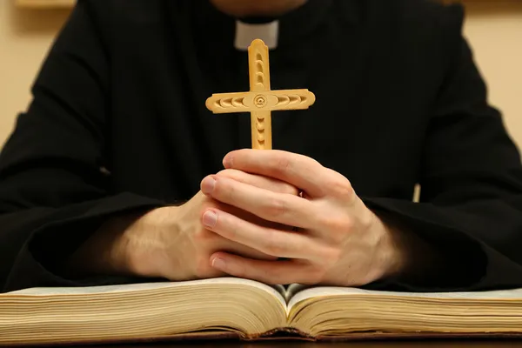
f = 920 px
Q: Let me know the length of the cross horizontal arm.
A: Approx. 85 mm.
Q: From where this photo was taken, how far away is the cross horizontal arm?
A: Approx. 717 mm.
